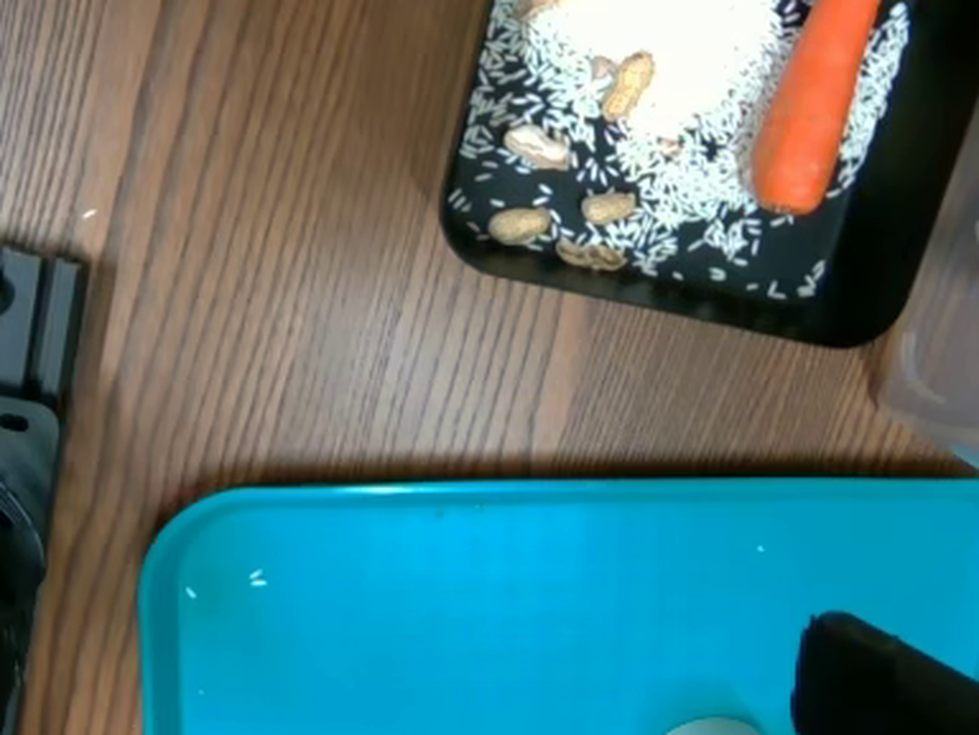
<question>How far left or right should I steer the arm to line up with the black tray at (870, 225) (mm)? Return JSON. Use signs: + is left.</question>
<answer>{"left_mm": -190}</answer>
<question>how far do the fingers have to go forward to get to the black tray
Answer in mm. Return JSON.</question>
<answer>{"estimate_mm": 255}</answer>
